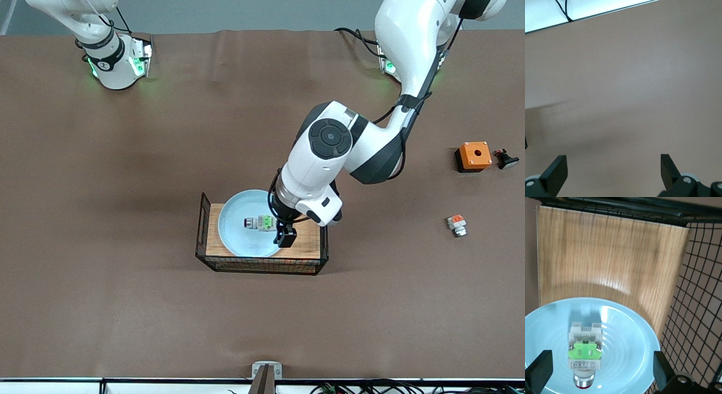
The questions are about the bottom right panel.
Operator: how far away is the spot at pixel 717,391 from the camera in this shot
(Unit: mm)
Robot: The depth is 95 mm.
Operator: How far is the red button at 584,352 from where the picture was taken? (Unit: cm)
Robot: Maybe 18.3 cm.
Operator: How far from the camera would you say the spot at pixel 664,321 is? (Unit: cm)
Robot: It's about 22.3 cm away.
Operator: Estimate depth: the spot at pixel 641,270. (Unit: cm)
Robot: It's 19.1 cm away.
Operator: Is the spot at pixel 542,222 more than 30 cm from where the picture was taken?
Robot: no
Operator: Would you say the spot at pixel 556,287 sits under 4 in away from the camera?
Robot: no
